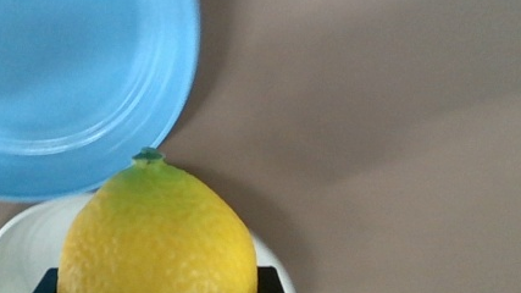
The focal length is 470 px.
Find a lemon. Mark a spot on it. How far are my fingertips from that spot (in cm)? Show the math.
Where the fingertips would meet: pixel (162, 285), depth ~ 16.4 cm
Lemon: pixel (159, 270), depth ~ 12.0 cm
Forward = object depth - fingertip depth = 12.0 - 16.4 = -4.4 cm
Right of the fingertips ~ 0.2 cm
Down from the fingertips ~ -2.0 cm
Total distance = sqrt(forward**2 + right**2 + down**2) = sqrt((-4.4)**2 + 0.2**2 + (-2.0)**2) = 4.8 cm
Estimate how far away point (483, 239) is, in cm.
27.1
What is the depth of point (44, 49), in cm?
22.0
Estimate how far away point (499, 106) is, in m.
0.228
